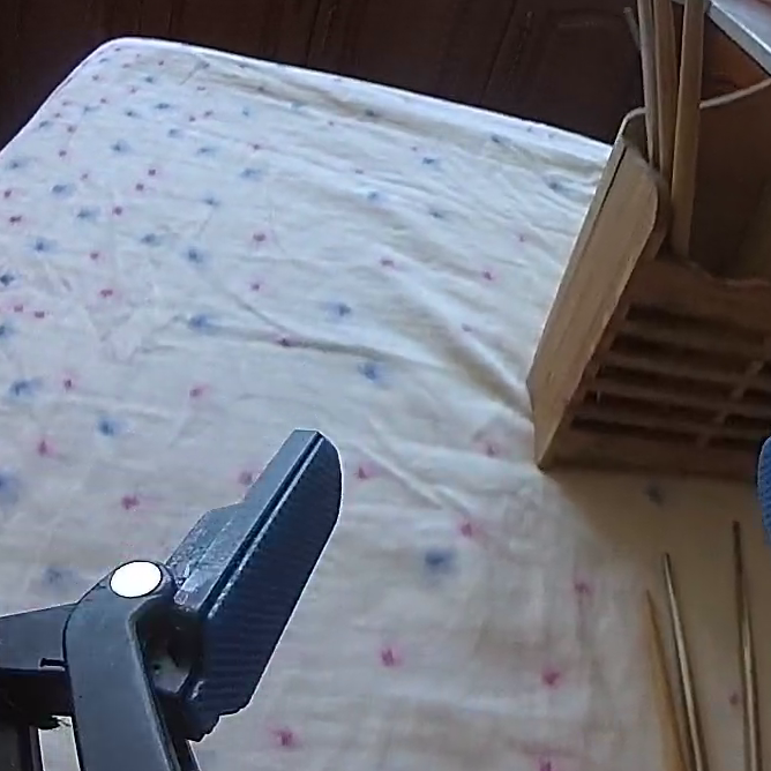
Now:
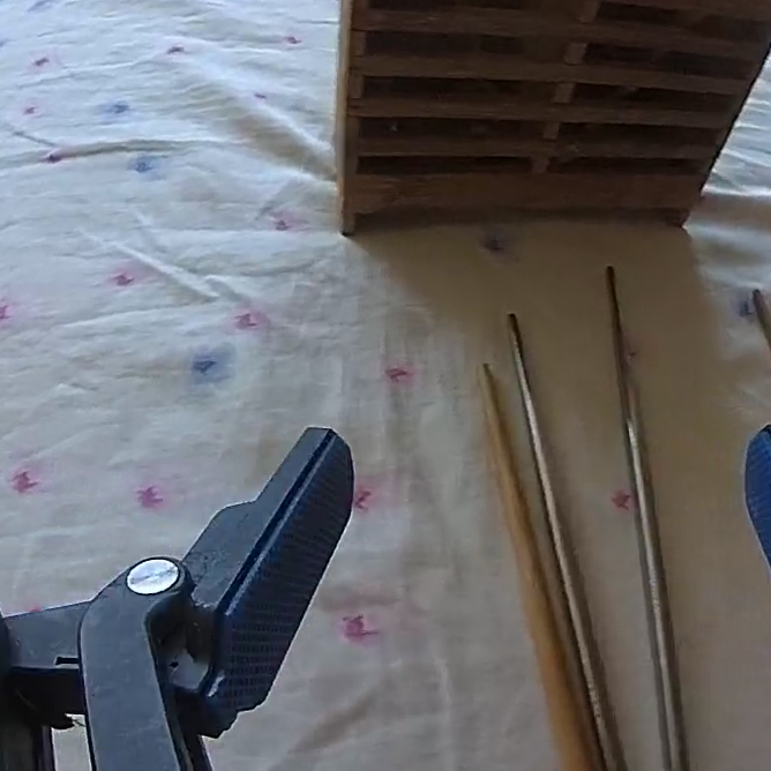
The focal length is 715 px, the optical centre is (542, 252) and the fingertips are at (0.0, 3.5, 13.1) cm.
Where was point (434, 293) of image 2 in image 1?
[610, 528]
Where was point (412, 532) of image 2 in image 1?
[590, 706]
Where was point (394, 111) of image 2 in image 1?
[614, 390]
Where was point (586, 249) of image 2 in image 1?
[721, 505]
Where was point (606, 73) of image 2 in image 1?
[770, 382]
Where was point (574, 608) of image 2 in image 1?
[698, 763]
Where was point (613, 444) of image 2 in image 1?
[732, 658]
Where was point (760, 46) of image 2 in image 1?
out of view
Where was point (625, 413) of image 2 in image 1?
[741, 635]
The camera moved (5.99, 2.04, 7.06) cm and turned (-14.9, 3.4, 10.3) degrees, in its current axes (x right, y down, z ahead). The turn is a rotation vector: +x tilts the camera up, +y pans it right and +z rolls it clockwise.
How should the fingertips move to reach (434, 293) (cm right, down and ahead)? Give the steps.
In image 1: (610, 528)
Lens distortion: large, but it has little effect on this depth
With the camera's turn undone = (610, 528) rotated by (14.9, -3.4, -10.3) degrees = (594, 318)
Disparity in x = 594 - 434 = 160 px
Pixels from centre = 594 - 542 = 52 px
Depth = (focal length · move right - pixels from centre · move ahead) / disparity = (715 · 5.99 - 52 · 7.06) / 160 = (4282.85 - 367.12) / 160 = 3915.73 / 160 = 24.5 cm
Right of the camera = (x - centre x) · depth / focal length = (434 - 542) · 24.5 / 715 = -3.7 cm
Down from the camera = (y - centre y) · depth / focal length = (293 - 252) · 24.5 / 715 = 1.4 cm
From the fingertips = (right, down, depth) - fingertips = (-3.7, 1.4, 24.5) - (0.0, 3.5, 13.1) = (-3.7, -2.1, 11.4) cm
Between the fingers? no
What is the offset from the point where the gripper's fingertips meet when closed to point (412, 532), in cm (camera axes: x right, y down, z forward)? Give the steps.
In image 1: (590, 706)
Lens distortion: too large to triangulate
Depth by eye ≈ 17.5 cm
Right of the camera ≈ -3.4 cm
Down from the camera ≈ 7.3 cm
From the fingertips = (right, down, depth) - fingertips = (-3.4, 7.3, 17.5) - (0.0, 3.5, 13.1) = (-3.4, 3.8, 4.4) cm
Between the fingers? no
